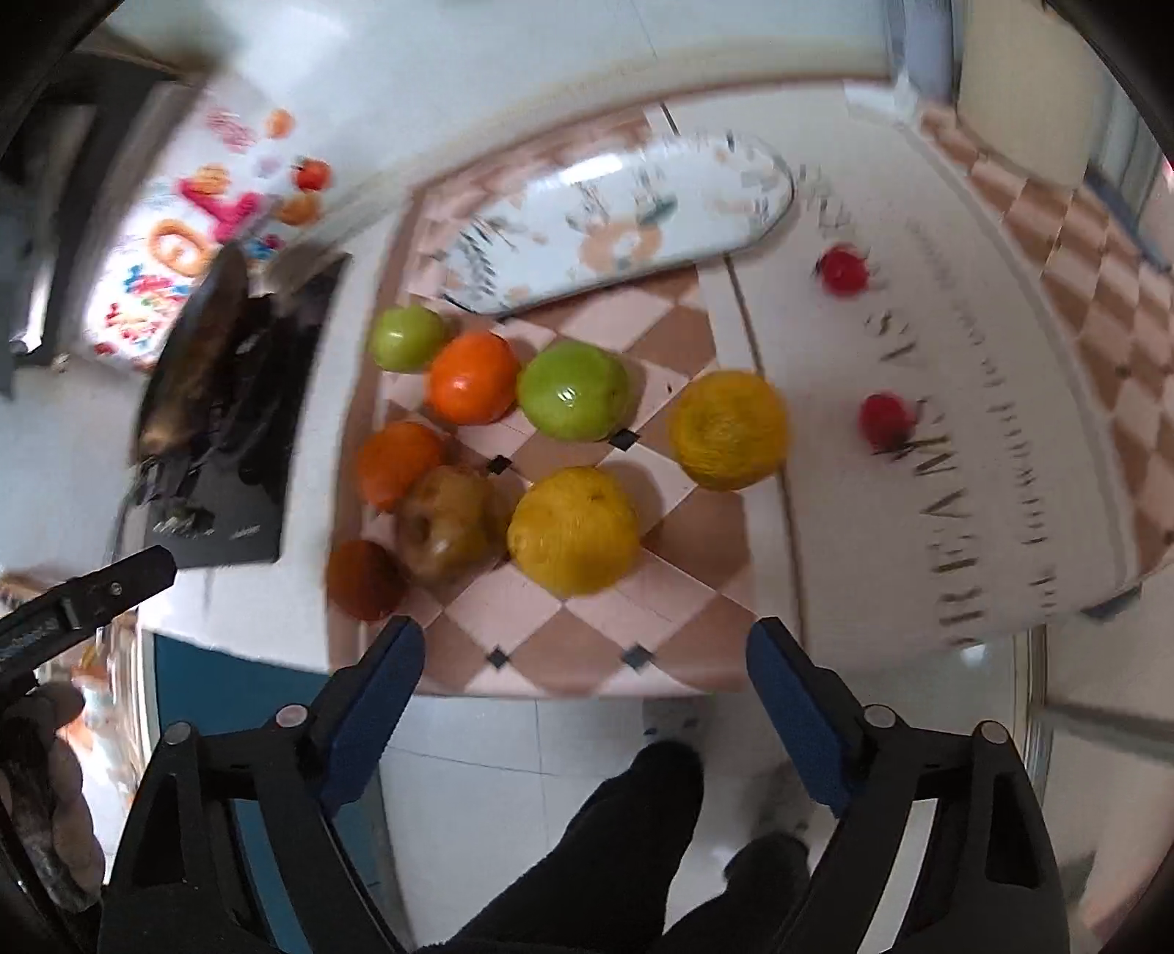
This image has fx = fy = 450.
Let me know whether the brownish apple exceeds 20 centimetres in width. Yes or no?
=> no
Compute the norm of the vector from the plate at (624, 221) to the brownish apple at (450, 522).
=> It's about 24.4 centimetres.
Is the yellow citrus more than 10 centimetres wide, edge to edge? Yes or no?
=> no
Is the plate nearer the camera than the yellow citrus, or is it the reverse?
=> Closer: the yellow citrus
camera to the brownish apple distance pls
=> 22.5 centimetres, roughly.
